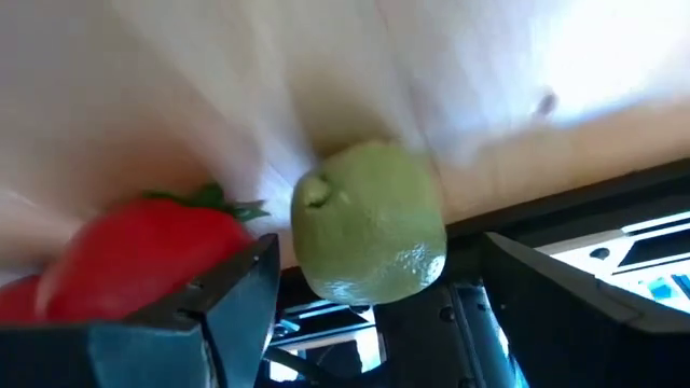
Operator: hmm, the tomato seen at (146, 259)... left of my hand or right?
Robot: left
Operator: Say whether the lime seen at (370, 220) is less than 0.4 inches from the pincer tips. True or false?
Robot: False.
